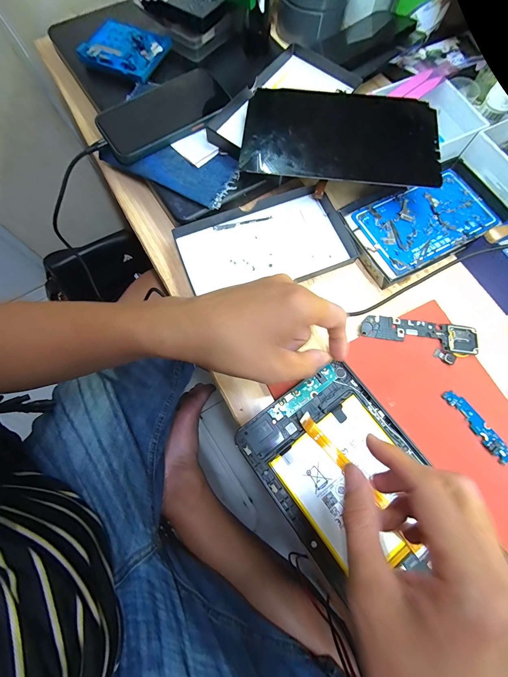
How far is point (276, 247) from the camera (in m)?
0.295
